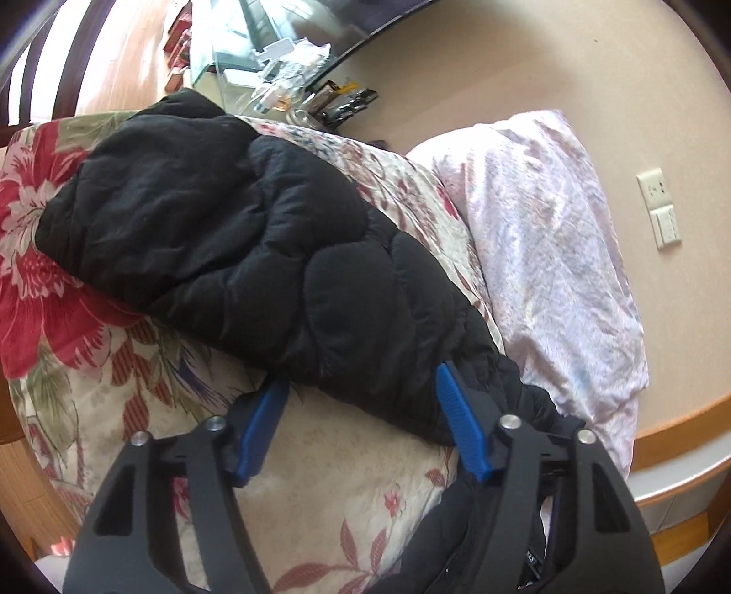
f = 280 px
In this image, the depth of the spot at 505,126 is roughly 42.7 centimeters.
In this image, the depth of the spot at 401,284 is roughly 18.2 centimeters.
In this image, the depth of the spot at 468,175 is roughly 39.3 centimeters.
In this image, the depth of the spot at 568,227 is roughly 38.2 centimeters.
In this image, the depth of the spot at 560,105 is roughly 42.1 centimeters.
